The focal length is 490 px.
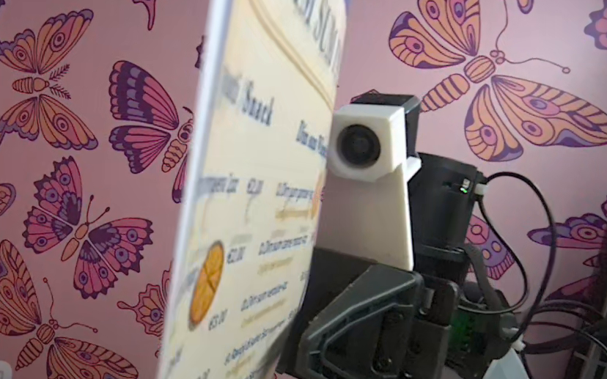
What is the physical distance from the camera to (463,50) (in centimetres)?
77.7

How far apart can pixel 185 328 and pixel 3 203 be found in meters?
0.84

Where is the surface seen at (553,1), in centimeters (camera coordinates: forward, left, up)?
(77.8, -28.8, 21.6)

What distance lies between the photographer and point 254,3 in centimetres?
8.8

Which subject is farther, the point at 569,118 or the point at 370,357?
the point at 569,118

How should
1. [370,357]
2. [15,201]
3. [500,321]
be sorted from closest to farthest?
[370,357]
[500,321]
[15,201]

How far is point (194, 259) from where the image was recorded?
8.5 centimetres

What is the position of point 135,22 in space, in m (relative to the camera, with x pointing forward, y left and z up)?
(0.777, 0.270, 0.254)

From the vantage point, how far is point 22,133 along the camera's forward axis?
76.8 centimetres

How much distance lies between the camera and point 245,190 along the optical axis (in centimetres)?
10.6

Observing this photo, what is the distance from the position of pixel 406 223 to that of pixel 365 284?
0.143 ft

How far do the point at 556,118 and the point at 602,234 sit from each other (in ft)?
0.48

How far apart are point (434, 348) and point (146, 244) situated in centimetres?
58.2

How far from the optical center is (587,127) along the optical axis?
0.78m

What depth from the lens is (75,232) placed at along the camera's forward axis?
30.23 inches

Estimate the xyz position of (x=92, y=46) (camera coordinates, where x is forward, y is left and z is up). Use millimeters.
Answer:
(774, 346, 225)

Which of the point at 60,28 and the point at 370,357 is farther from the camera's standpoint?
the point at 60,28

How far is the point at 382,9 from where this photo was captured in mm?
778

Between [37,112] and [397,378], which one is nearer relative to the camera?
[397,378]

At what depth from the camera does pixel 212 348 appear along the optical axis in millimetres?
106

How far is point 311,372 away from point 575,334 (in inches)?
25.28

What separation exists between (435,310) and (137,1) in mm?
684

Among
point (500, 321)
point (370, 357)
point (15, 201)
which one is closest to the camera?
point (370, 357)
